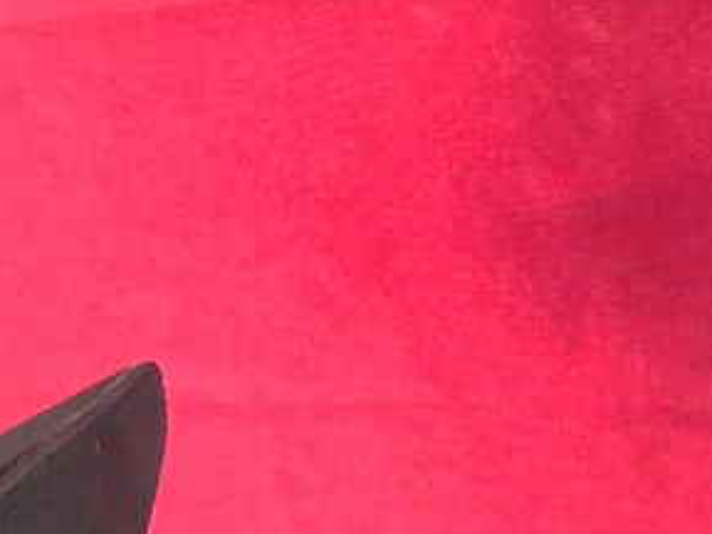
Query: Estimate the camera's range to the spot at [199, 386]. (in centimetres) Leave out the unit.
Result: 24.5
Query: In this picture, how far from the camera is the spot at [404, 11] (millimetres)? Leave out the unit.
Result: 187
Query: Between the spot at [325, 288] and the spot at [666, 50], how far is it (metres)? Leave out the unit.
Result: 0.090
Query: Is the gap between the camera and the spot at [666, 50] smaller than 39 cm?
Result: yes
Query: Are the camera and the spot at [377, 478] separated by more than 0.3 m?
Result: no
